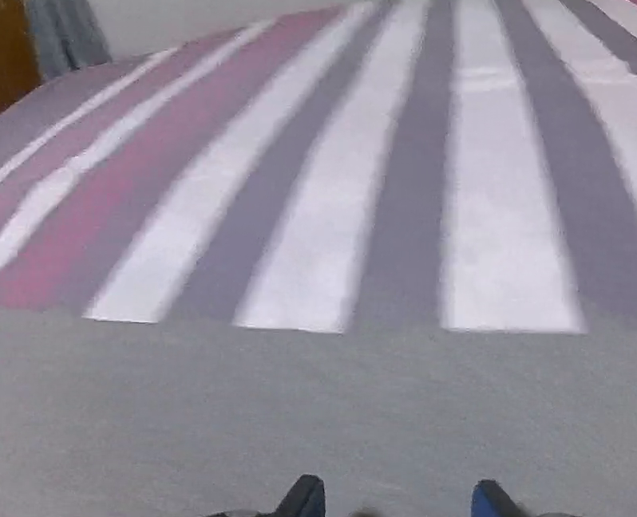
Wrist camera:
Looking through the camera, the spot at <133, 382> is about 26.1 cm away.
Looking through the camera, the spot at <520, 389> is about 20.4 cm away.
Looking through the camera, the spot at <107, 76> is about 109.7 cm away.
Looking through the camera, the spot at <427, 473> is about 18.6 cm away.
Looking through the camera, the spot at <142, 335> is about 29.0 cm away.
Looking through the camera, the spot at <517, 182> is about 33.1 cm away.
